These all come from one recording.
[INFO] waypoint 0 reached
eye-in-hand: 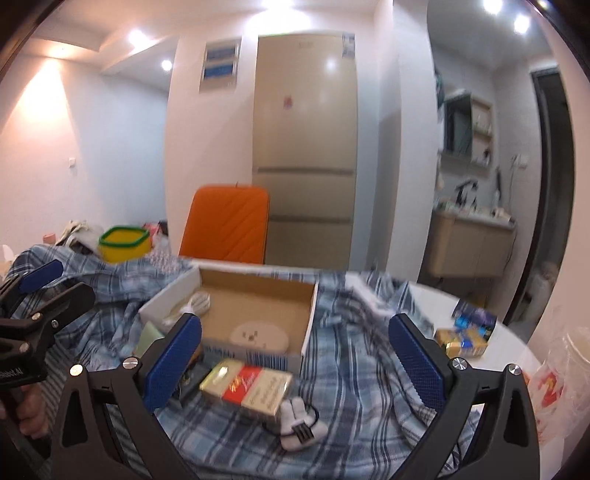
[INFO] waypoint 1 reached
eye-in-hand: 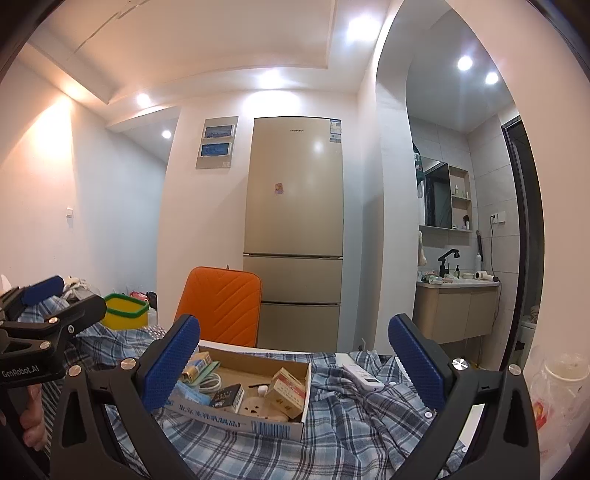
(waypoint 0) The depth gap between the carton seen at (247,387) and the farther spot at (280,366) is 40 mm.
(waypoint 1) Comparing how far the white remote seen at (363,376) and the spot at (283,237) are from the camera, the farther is the spot at (283,237).
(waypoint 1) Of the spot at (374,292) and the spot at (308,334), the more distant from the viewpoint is the spot at (374,292).
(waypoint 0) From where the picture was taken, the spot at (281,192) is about 1111 mm away.
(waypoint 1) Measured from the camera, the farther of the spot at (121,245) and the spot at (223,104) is the spot at (121,245).
